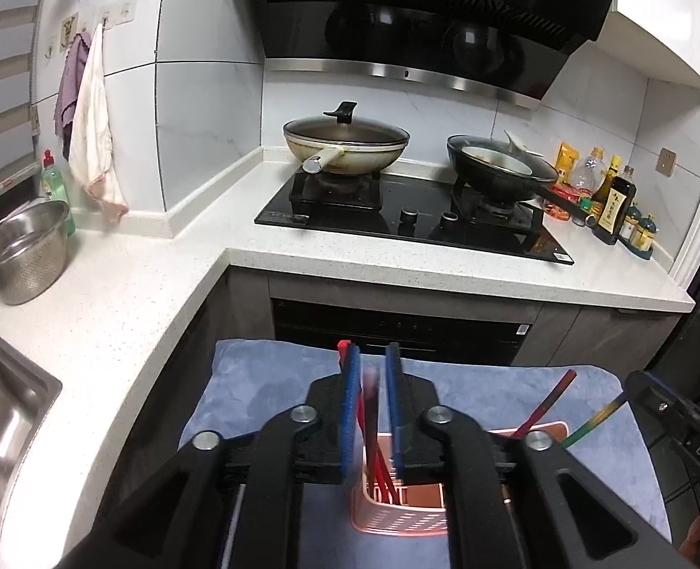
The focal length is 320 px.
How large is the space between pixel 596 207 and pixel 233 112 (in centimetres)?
117.4

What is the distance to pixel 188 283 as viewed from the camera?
1.577 feet

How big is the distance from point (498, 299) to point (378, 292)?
25.1 cm

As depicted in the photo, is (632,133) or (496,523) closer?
(496,523)

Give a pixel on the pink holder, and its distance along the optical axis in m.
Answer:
(403, 514), 0.195 m

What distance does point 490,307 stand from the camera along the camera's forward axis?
24.64 inches

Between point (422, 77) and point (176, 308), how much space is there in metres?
0.89

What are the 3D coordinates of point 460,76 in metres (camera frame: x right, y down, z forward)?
(0.322, -0.619, 0.766)

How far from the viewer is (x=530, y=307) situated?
619 mm

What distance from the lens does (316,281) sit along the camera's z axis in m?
0.62

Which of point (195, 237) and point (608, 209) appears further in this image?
point (608, 209)

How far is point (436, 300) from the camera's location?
24.52 inches

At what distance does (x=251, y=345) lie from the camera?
18.37 inches

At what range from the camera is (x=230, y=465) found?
0.221ft

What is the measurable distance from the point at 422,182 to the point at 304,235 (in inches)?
20.39

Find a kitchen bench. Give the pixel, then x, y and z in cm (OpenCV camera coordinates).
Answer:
(126, 305), at (-35.6, 3.8, 42.0)

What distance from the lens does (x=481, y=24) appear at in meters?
0.59

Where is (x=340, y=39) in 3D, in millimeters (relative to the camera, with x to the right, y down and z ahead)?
(-41, -687, 712)

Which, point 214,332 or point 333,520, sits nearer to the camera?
point 333,520

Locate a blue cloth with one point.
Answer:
[277, 389]
